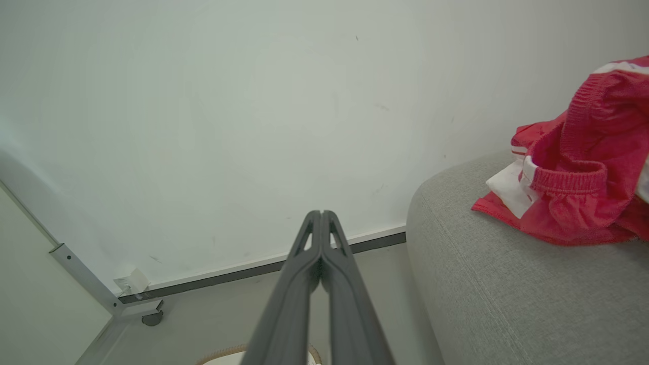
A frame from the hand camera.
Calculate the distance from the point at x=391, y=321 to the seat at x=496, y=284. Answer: 41 cm
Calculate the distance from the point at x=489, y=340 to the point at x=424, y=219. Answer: 20 cm
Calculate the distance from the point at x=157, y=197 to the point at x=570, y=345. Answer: 93 cm
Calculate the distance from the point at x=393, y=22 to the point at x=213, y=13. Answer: 39 cm
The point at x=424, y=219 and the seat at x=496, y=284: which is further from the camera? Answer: The point at x=424, y=219
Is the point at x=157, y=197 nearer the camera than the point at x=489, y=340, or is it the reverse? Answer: The point at x=489, y=340
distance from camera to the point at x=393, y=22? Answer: 51 cm
